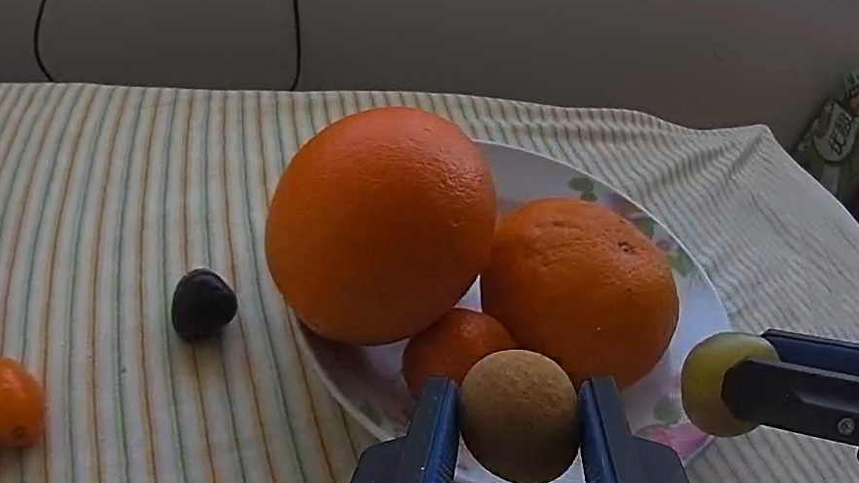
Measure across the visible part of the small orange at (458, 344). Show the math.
Physical size: about 3.3 cm
Edges: (404, 379), (495, 321)
Apparent size = sqrt((495 - 404)^2 + (379 - 321)^2) = 108 px
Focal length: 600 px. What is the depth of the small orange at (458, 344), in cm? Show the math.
Depth = focal length * physical size / apparent size = 600 * 3.3 / 108 = 18.3 cm
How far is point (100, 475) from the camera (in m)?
0.139
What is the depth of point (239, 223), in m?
0.236
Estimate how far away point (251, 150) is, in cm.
27.3
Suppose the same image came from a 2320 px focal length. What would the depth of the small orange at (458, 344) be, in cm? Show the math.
Depth = focal length * physical size / apparent size = 2320 * 3.3 / 108 = 70.9 cm
